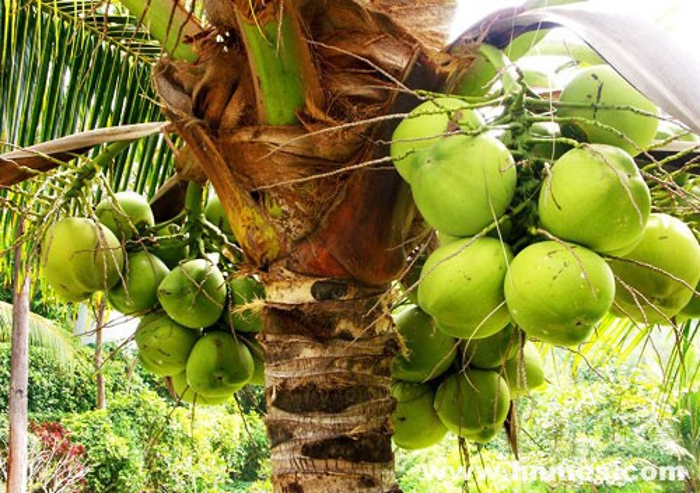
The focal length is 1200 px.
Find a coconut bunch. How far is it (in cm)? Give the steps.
Location: (164, 292)
Opposite edges: (60, 219), (262, 378)
Apparent size = √((262 − 60)² + (378 − 219)²) = 257 px
Physical size ≈ 67.6 cm
Depth = focal length × physical size / apparent size = 1200 × 67.6 / 257 = 315.6 cm
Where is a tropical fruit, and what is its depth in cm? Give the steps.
Location: (595, 199)
Opposite edges: (549, 172), (643, 227)
Apparent size = √((643 − 549)² + (227 − 172)²) = 109 px
Physical size ≈ 20.6 cm
Depth = focal length × physical size / apparent size = 1200 × 20.6 / 109 = 226.8 cm
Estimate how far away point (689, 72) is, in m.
2.130
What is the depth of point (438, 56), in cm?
260.9
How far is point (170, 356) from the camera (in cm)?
317.9
